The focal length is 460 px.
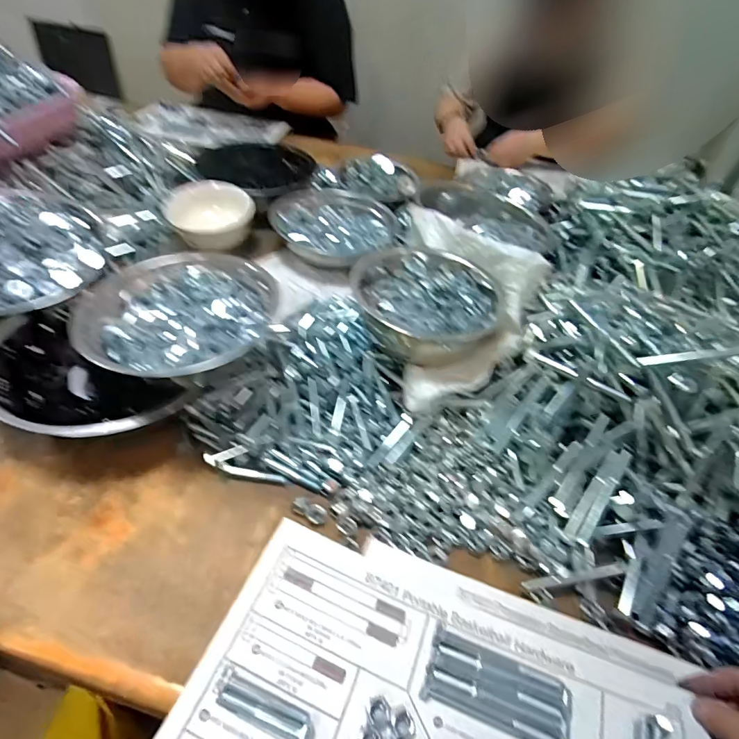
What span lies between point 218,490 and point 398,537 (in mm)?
197

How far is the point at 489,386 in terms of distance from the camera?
525mm

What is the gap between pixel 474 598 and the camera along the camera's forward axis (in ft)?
1.411

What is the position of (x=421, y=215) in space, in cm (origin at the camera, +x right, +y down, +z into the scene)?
(6.9, -20.6, 62.2)

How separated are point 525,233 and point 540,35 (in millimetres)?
770

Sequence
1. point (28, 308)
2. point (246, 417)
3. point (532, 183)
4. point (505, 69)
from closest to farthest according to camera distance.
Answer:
point (246, 417)
point (28, 308)
point (532, 183)
point (505, 69)

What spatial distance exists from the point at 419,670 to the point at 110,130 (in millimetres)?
1045

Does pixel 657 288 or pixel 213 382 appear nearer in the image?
pixel 213 382

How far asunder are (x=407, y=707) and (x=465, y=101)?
1424 mm

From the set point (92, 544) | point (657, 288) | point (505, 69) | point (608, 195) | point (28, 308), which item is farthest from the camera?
point (505, 69)

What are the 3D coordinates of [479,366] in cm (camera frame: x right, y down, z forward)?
(12.1, -0.3, 50.9)

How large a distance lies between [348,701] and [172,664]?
14.5 cm

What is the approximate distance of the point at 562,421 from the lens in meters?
0.486

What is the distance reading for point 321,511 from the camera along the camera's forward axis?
1.560ft

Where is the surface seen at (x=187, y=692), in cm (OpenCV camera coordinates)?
(-13.5, 23.9, 34.4)

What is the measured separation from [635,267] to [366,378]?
48.4 cm

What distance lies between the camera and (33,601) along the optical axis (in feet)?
1.303

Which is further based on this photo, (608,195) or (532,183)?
(532,183)

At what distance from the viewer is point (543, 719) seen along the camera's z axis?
1.177ft

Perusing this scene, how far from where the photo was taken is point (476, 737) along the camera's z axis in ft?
1.156

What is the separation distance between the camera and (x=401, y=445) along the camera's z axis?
0.516 metres

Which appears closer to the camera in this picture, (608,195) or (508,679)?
(508,679)

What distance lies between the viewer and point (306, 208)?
2.923 ft
